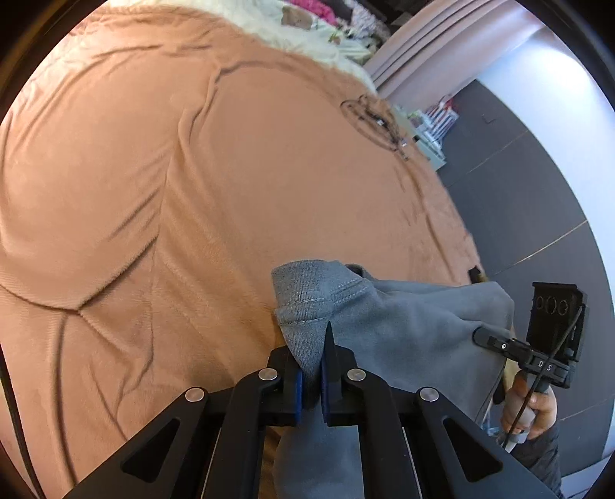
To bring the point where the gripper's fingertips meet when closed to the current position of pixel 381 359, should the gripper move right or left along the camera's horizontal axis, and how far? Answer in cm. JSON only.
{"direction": "right", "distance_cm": 4.9}

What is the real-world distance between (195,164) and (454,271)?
489 mm

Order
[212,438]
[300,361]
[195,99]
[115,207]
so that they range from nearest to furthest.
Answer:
[212,438]
[300,361]
[115,207]
[195,99]

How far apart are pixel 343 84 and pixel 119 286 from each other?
75.7cm

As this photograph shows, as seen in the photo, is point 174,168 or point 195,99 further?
point 195,99

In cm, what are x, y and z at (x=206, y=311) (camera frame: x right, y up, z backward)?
(-7.1, -3.1, -15.2)

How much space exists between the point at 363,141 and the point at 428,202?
0.700ft

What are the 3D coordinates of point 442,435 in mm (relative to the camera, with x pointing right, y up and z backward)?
(37, -47, -45)

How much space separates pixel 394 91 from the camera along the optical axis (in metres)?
1.145

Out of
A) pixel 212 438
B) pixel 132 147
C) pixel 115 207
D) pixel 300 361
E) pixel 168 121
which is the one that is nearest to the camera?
pixel 212 438

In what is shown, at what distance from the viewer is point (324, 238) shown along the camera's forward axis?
0.253 metres

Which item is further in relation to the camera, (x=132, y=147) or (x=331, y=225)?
(x=331, y=225)

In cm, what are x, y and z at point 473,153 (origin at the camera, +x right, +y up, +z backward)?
(111.9, 76.6, -118.5)

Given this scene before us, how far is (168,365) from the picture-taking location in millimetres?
121

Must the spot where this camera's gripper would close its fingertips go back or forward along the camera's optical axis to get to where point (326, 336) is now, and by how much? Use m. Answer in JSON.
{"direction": "back", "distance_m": 0.031}

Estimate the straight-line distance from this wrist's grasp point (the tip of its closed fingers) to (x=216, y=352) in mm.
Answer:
67

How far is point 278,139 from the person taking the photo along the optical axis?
0.290 metres

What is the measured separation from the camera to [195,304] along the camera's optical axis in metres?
0.150

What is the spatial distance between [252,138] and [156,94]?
0.533ft

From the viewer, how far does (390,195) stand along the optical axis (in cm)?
40.3

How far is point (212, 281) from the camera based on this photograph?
16.5 cm

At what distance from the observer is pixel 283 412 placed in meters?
0.066

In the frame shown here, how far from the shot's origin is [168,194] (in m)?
0.171

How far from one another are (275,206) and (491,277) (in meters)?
1.501

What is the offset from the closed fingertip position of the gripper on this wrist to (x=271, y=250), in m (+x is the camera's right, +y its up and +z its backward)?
(-0.032, 0.048, -0.077)

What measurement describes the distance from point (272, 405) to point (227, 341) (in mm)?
93

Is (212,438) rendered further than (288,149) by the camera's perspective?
No
